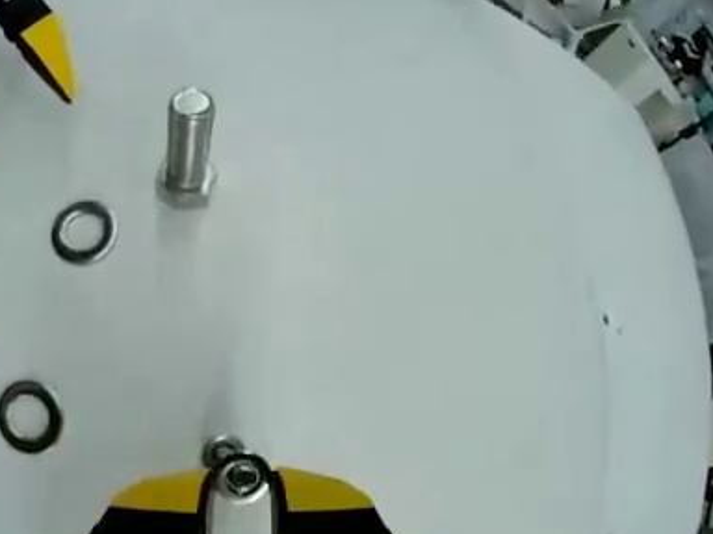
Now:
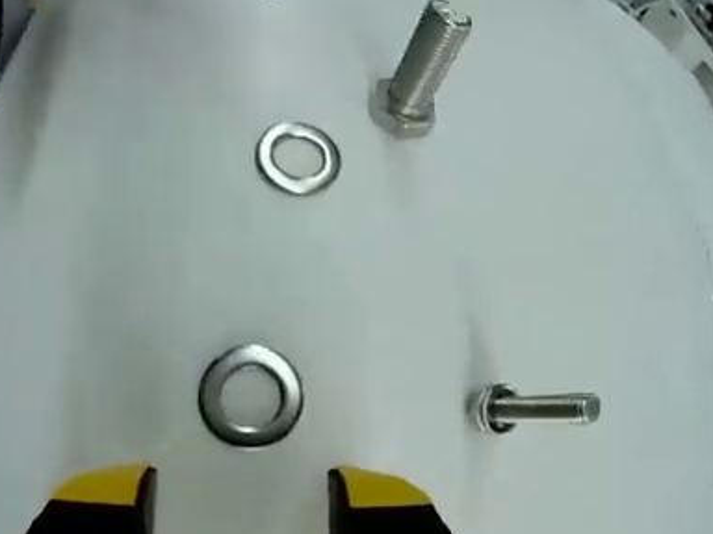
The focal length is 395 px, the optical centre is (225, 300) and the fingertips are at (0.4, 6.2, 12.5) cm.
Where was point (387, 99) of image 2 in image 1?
[165, 175]
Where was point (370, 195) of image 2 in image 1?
[145, 259]
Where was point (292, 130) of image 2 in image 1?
[82, 209]
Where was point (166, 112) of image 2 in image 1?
out of view
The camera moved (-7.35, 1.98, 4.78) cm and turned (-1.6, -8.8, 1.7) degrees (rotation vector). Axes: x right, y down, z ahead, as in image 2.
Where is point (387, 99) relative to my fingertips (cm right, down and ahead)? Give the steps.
In image 1: (165, 175)
Lens distortion: too large to triangulate
Depth by eye ≈ 14.9 cm
Right of the camera ≈ 7.2 cm
Down from the camera ≈ -9.0 cm
Offset = (right, down, depth) - fingertips = (7.2, -9.0, 14.9) - (0.4, 6.2, 12.5) = (6.8, -15.2, 2.4) cm
Between the fingers? no
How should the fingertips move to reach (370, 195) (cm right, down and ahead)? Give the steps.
In image 1: (145, 259)
Lens distortion: too large to triangulate
Depth by eye ≈ 15.0 cm
Right of the camera ≈ 5.9 cm
Down from the camera ≈ -4.3 cm
Offset = (right, down, depth) - fingertips = (5.9, -4.3, 15.0) - (0.4, 6.2, 12.5) = (5.5, -10.5, 2.5) cm
Between the fingers? no
